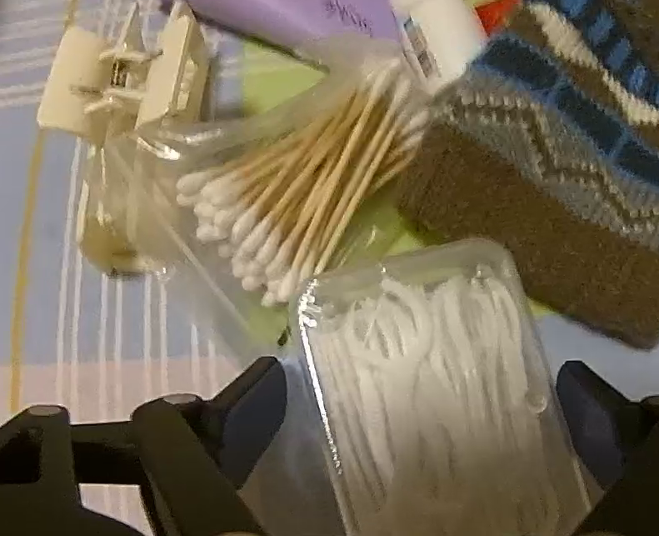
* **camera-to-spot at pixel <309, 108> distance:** 7in
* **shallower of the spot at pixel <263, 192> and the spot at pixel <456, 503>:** the spot at pixel <456, 503>
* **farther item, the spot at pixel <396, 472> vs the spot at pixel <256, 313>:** the spot at pixel <256, 313>
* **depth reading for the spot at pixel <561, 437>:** 5in
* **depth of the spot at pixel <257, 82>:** 8in
